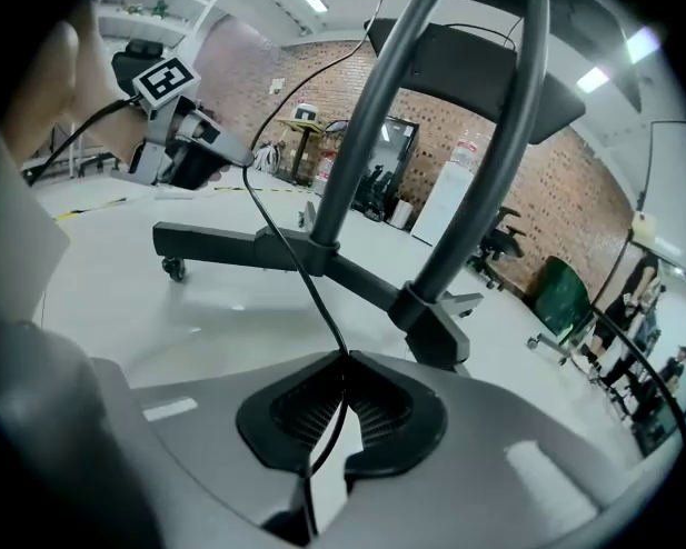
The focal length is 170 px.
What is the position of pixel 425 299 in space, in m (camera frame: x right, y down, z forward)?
(0.122, 0.038, 0.233)

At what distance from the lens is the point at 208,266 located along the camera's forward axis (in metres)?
0.307

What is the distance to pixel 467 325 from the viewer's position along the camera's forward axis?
516 mm

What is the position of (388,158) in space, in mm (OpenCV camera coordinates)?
(453, -1156, 1430)

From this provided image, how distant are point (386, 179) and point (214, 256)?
5.645 ft

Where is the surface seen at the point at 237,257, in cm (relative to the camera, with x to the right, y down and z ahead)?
(-16.9, -2.7, 24.1)

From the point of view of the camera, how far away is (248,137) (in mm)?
2310

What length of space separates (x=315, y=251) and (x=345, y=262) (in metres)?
0.054

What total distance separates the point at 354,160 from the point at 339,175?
1.18 inches

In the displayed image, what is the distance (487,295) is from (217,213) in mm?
1631

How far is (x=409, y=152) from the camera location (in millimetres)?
1406

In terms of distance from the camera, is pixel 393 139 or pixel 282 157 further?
pixel 282 157

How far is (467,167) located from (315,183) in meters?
1.634

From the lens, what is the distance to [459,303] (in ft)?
1.195

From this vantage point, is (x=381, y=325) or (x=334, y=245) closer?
(x=334, y=245)

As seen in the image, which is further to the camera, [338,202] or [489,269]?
[489,269]

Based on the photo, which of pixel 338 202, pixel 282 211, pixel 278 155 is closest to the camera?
pixel 338 202

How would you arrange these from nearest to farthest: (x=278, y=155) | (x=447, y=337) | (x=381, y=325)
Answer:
(x=447, y=337) < (x=381, y=325) < (x=278, y=155)

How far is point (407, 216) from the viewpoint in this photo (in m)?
1.639

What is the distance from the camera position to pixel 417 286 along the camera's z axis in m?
0.240

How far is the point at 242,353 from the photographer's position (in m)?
0.204

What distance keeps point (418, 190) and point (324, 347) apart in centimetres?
207.6

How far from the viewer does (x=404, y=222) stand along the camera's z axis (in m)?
1.681
